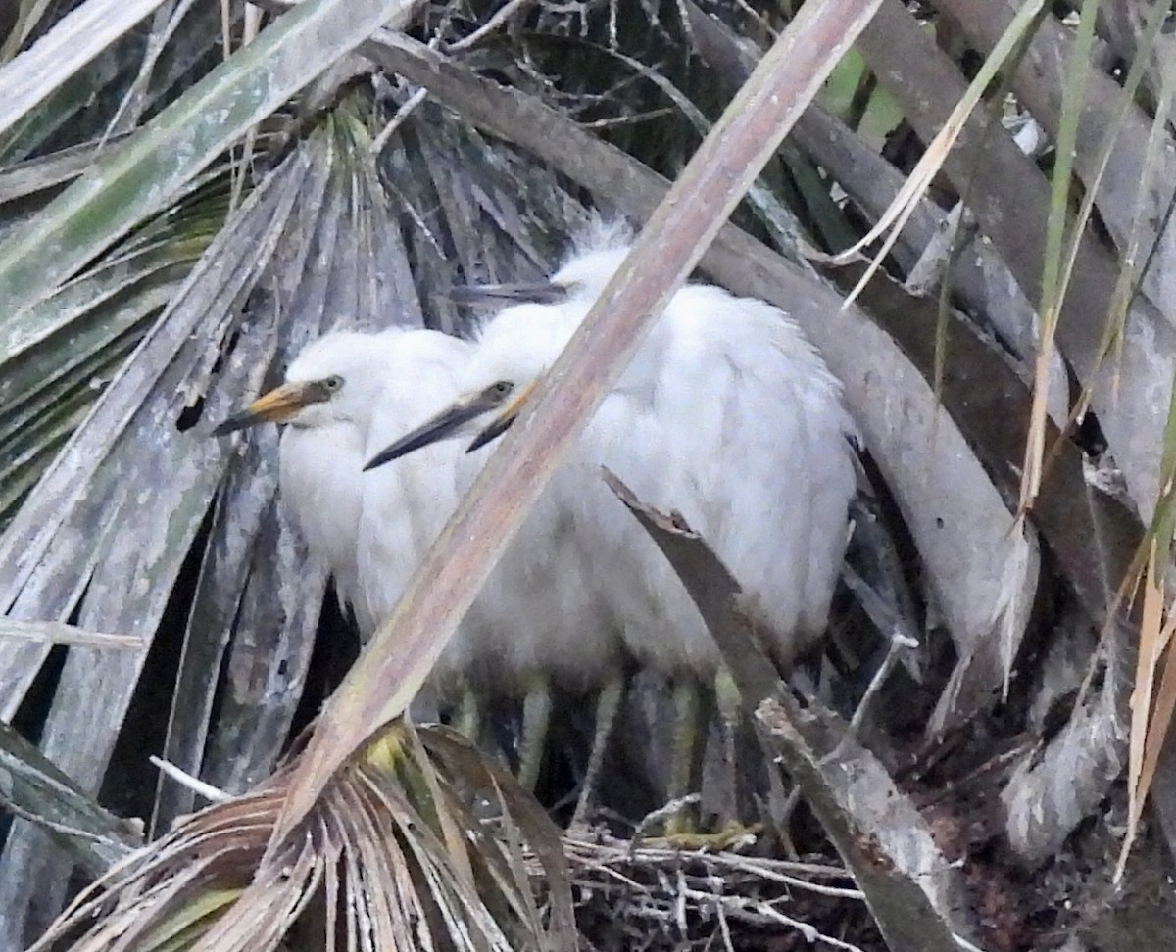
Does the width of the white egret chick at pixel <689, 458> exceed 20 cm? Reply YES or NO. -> NO
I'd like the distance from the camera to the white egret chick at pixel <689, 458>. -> 113.0 cm
